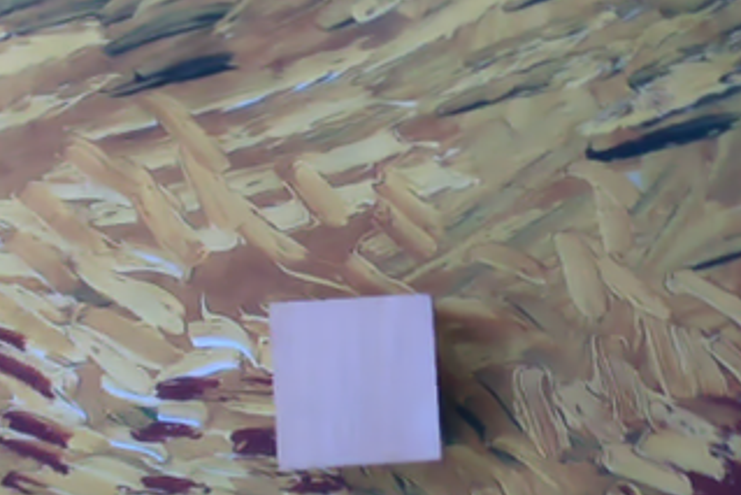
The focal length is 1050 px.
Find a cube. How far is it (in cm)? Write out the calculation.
Position in the image: (356, 342)
Edge pixels: (350, 300), (360, 463)
Apparent size = √((360 - 350)² + (463 - 300)²) = 163 px
Real size ≈ 5.7 cm
Depth = focal length × real size / apparent size = 1050 × 5.7 / 163 = 36.7 cm
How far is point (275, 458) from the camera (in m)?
0.425
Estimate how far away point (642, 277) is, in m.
0.431
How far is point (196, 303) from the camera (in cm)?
42.4
